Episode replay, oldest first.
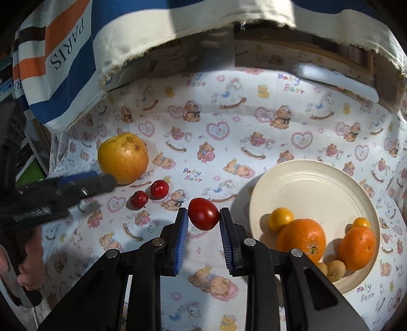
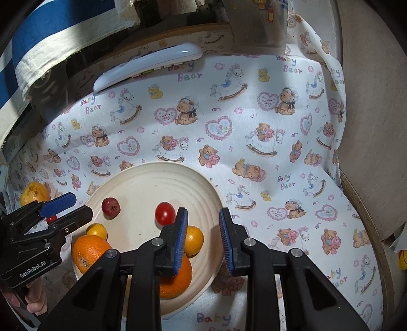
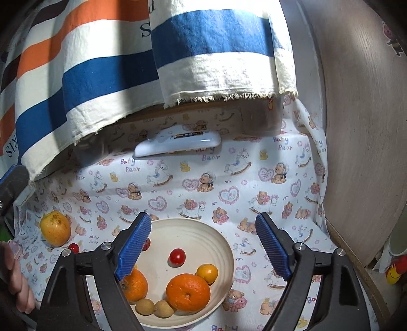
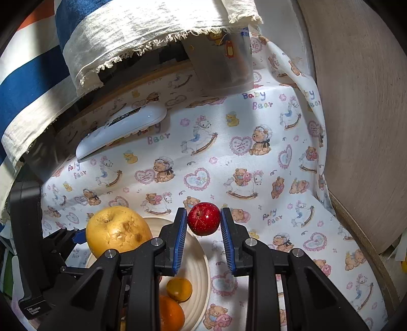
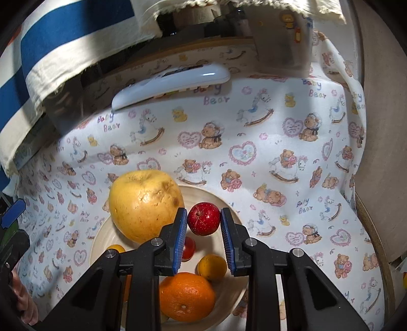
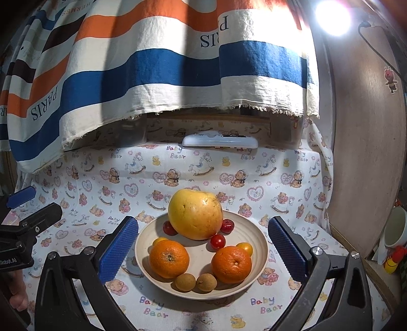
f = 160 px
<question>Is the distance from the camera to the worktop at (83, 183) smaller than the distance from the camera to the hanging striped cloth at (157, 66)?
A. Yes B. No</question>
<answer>B</answer>
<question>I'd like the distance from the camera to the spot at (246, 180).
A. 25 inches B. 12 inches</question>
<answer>B</answer>
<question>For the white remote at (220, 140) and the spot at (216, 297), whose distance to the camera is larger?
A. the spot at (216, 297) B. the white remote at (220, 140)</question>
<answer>B</answer>
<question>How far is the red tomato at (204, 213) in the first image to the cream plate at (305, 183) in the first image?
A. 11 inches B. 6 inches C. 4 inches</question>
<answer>B</answer>
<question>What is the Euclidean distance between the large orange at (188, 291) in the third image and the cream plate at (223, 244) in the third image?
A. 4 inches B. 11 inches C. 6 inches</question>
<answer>A</answer>
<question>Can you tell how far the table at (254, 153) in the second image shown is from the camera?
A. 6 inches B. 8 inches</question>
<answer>B</answer>
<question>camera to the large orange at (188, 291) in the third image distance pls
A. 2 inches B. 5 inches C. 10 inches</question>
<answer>B</answer>
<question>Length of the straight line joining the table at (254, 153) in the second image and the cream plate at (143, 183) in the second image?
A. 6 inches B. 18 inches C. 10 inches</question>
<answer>A</answer>
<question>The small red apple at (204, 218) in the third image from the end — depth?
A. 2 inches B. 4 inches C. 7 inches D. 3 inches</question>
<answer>B</answer>
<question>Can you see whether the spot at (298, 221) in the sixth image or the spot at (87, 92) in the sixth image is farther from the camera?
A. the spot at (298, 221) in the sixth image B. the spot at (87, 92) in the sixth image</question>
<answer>A</answer>
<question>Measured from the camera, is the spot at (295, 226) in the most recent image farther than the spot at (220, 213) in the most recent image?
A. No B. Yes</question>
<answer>B</answer>
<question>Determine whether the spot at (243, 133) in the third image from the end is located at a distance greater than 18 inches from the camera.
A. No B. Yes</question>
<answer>A</answer>
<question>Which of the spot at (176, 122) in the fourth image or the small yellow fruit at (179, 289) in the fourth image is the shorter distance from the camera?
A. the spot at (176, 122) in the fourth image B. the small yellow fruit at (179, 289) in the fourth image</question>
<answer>B</answer>
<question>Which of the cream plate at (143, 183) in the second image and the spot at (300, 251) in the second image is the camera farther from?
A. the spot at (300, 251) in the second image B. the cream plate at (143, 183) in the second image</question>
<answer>B</answer>
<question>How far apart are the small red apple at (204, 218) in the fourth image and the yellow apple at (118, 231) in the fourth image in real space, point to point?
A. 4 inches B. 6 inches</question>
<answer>A</answer>
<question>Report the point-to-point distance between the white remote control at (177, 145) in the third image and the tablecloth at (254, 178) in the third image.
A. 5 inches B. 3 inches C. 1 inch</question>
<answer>A</answer>
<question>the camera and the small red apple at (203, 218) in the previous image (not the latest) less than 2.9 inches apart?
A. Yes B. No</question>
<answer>B</answer>
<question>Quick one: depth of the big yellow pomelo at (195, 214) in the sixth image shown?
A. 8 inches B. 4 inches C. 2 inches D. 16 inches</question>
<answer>A</answer>
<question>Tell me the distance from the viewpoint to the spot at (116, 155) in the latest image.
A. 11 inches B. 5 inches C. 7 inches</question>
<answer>A</answer>
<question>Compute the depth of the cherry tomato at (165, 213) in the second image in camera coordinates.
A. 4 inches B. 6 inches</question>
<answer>B</answer>
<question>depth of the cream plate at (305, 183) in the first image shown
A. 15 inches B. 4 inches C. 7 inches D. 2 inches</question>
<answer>C</answer>
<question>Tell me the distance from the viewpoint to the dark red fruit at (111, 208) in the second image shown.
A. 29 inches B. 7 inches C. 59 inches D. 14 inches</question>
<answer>B</answer>
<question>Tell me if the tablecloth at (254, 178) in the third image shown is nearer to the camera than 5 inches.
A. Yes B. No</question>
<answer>B</answer>
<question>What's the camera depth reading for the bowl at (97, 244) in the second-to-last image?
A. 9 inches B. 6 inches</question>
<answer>B</answer>
